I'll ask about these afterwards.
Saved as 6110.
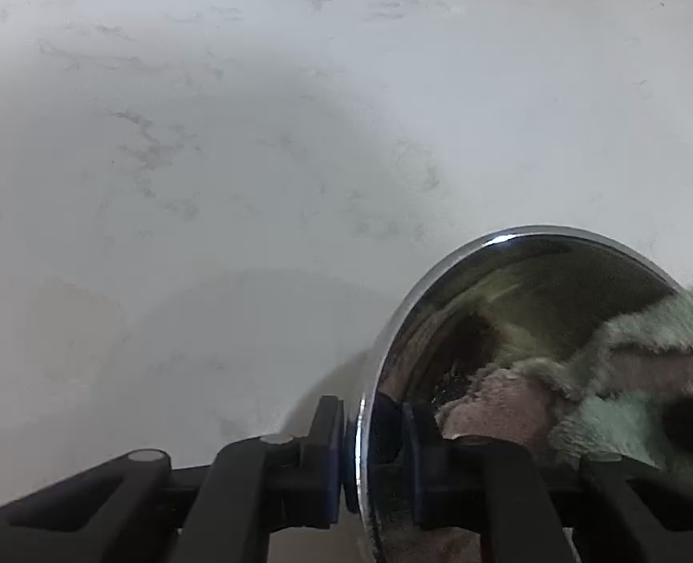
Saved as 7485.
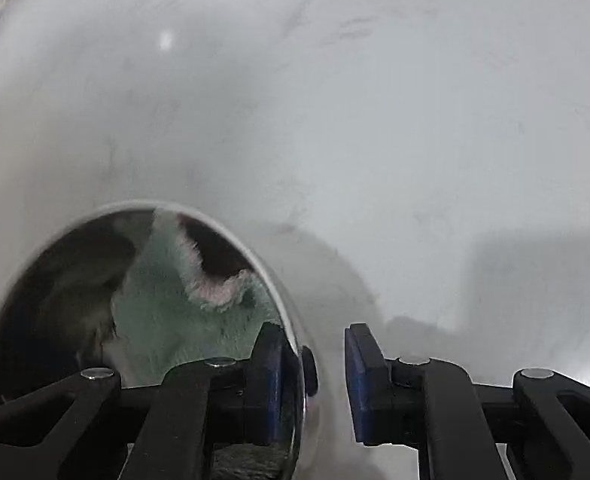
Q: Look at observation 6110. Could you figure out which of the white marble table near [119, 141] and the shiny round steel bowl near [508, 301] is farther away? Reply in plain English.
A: Between the white marble table near [119, 141] and the shiny round steel bowl near [508, 301], the one lying at greater depth is the white marble table.
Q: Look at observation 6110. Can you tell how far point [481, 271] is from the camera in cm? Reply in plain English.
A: The distance from the camera to point [481, 271] is 15.0 centimetres.
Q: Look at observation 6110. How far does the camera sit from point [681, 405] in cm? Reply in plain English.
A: Point [681, 405] appears at a camera distance of 14.0 centimetres.
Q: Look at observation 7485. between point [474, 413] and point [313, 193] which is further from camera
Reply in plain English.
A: Comparing point [474, 413] with point [313, 193], the object at greater depth is point [313, 193].
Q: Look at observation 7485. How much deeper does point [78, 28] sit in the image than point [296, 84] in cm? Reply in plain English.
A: The depth of point [78, 28] exceeds that of point [296, 84] by 8.3 centimetres.
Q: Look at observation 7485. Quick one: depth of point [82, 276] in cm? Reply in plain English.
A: From the lens, point [82, 276] is about 17.7 centimetres away.
